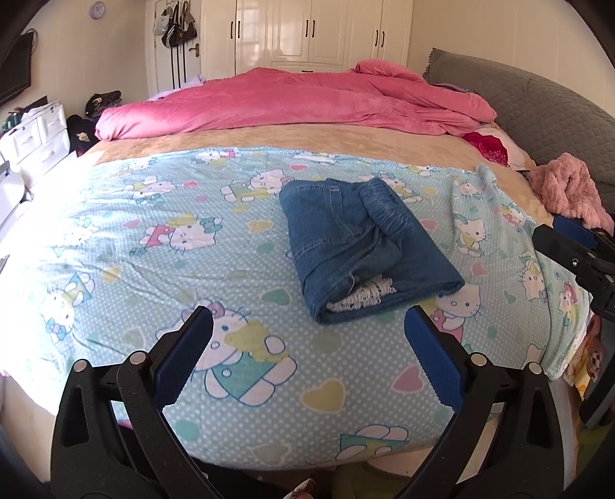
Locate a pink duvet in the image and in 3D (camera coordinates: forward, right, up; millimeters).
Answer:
(292, 104), at (687, -47, 468)

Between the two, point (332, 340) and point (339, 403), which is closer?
point (339, 403)

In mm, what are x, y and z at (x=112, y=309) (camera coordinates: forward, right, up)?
(195, -222, -74)

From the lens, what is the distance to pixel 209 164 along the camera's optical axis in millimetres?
456

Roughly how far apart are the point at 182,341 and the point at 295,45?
9.365 feet

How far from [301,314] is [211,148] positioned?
0.453m

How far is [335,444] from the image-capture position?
144 mm

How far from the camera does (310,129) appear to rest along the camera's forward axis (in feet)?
2.198

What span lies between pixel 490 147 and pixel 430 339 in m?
1.140

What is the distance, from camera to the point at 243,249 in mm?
287

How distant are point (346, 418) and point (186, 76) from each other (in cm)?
351.4

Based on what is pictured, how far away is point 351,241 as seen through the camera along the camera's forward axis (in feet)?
0.761

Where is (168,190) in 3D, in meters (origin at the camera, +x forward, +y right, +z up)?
(0.377, -0.257, 0.101)

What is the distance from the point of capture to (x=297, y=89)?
27.93 inches

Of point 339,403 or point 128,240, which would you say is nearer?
point 339,403

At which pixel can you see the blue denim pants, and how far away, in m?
[358, 246], 0.227 m

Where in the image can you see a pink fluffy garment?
[569,188]

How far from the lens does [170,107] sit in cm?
60.8

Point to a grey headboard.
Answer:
(538,108)

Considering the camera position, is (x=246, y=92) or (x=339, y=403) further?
(x=246, y=92)

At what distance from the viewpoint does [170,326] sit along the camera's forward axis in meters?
0.198

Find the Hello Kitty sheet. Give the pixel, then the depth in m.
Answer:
[154, 246], 0.278 m
